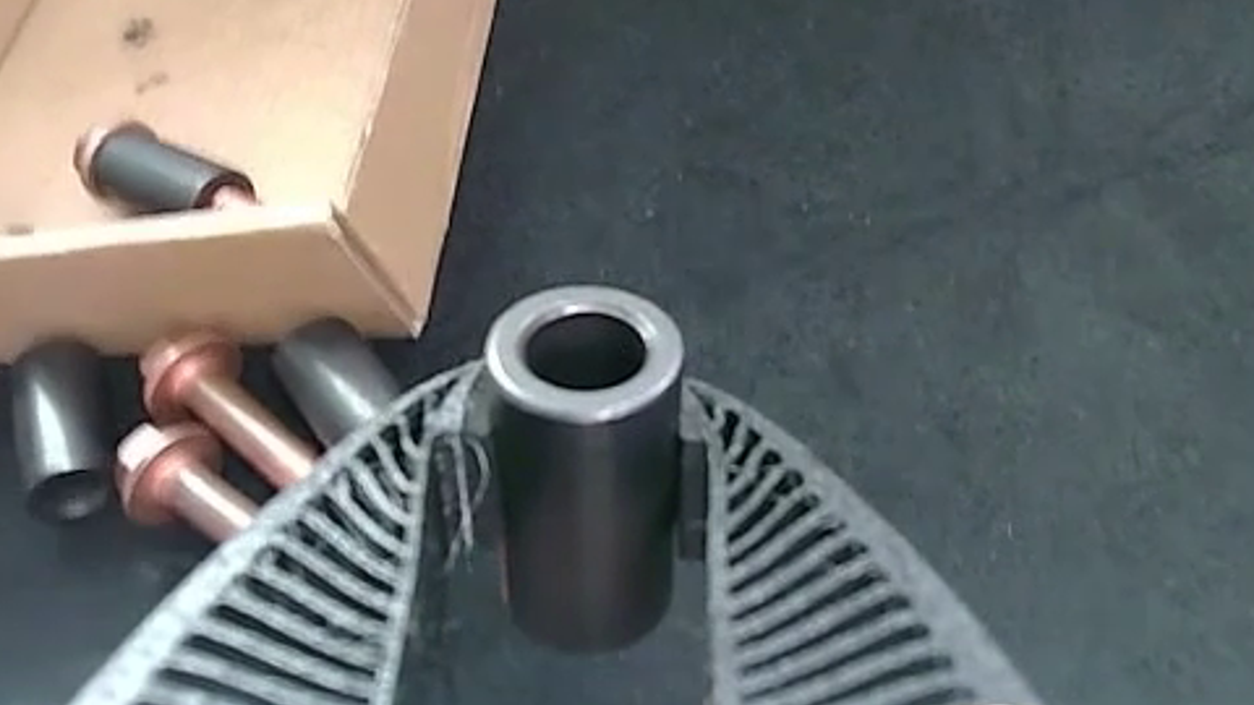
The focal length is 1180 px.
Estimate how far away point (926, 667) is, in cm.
8.9
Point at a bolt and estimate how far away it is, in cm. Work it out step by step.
Position in the image: (168, 463)
Endpoints: (143, 423), (201, 531)
Apparent span = √((201 - 143)² + (531 - 423)²) = 123 px
True span ≈ 2.3 cm
Depth = focal length · true span / apparent span = 1180 · 2.3 / 123 = 22.1 cm
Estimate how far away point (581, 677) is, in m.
0.193
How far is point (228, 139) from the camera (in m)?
0.289
